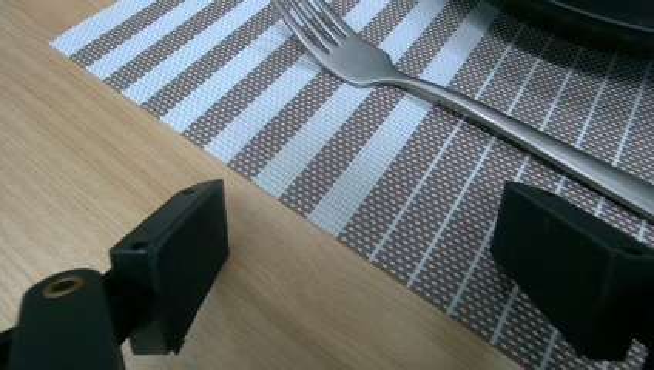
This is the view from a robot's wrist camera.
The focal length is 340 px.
From the lens, the point at column 357, row 133 is about five inches away.
From the camera's viewpoint, the closer of the point at column 429, row 236 and the point at column 190, row 113 is the point at column 429, row 236.
The camera depth at the point at column 454, row 134 is five inches.
The real-world distance between the point at column 401, row 218 and the point at column 190, row 113 is approximately three inches.
